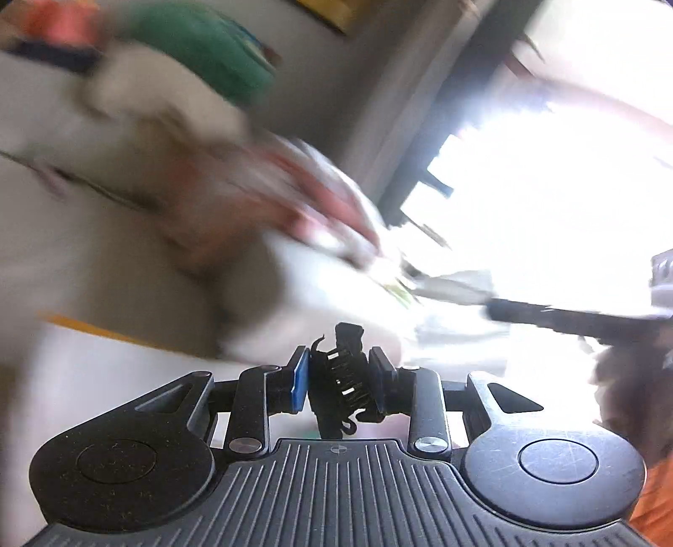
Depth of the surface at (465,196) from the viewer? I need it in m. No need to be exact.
~2.78 m
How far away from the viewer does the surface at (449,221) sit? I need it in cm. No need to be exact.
~282 cm
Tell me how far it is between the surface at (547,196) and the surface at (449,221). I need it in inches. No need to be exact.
~39 in
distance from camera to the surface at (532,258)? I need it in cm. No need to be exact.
~225 cm
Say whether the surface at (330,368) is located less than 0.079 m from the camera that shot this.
nope
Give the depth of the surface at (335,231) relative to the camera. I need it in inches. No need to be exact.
~23 in
